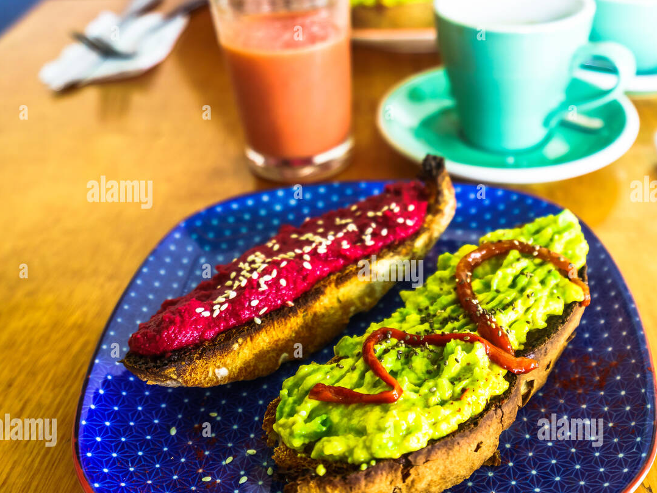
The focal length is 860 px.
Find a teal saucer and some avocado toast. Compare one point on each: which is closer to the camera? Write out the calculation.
Teal saucer: pixel (551, 161), depth ≈ 47.4 cm
Avocado toast: pixel (430, 379), depth ≈ 32.5 cm
Compare the depths: 32.5 < 47.4
Closer: avocado toast
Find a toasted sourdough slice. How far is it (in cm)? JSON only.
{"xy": [305, 312], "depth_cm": 37.9}
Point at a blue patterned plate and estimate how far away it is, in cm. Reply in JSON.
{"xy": [236, 459], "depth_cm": 33.4}
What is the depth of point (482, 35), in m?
0.43
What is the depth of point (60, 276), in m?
0.44
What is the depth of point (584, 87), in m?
0.52
